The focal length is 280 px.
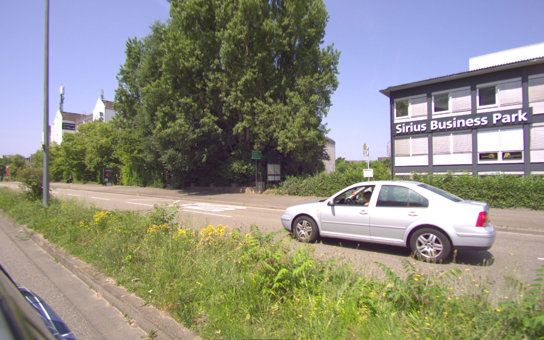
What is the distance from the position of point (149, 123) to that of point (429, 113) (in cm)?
2456

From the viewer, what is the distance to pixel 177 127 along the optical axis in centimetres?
1885

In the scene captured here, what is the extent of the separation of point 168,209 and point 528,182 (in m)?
15.7

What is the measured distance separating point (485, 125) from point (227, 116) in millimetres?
20598

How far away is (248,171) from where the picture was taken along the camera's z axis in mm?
21990

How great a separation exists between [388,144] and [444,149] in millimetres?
8688

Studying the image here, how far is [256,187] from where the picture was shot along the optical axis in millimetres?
22276

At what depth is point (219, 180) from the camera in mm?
24261

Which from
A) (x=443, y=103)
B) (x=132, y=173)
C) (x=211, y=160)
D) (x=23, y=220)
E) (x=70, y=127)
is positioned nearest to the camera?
(x=23, y=220)

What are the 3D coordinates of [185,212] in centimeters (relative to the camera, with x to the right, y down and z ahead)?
(-350, 182, 1204)

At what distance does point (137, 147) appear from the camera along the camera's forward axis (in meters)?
31.6

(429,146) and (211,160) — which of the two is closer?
(211,160)

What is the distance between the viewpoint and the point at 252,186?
22.5 metres

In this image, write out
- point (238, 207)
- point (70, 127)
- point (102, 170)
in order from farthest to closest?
point (70, 127), point (102, 170), point (238, 207)

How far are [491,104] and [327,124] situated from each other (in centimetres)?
1715

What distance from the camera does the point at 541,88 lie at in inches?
822

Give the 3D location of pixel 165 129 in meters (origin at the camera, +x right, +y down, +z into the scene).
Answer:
(-7.06, -2.64, 19.49)

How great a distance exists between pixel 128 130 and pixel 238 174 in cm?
1841

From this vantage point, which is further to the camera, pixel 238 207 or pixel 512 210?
pixel 238 207

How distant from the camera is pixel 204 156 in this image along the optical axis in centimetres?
2031

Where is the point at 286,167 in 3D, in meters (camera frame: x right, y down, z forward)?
(1.61, -0.12, 24.14)

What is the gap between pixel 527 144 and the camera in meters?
21.1
